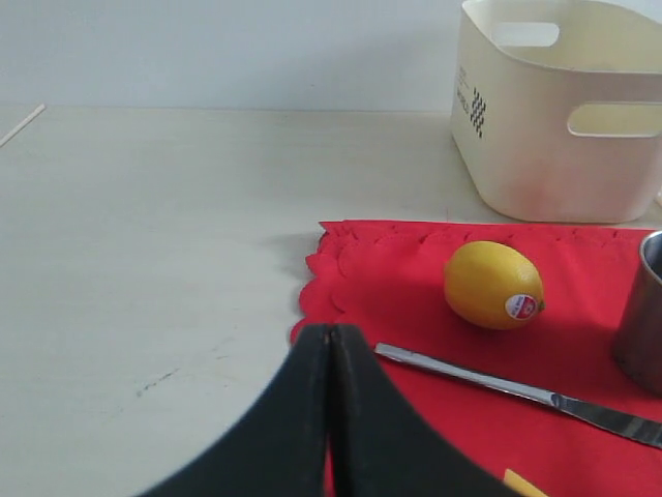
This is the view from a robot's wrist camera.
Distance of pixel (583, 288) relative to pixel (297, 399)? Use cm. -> roughly 36.9 centimetres
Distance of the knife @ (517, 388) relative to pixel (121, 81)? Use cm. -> roughly 60.8 centimetres
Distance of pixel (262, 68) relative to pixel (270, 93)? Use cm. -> roughly 3.4 centimetres
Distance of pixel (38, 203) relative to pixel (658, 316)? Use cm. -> roughly 51.4 centimetres
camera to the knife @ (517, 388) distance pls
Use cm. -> It's roughly 30.7 centimetres from the lens.
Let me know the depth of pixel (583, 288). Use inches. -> Pixel (583, 288) sits about 15.4 inches away.
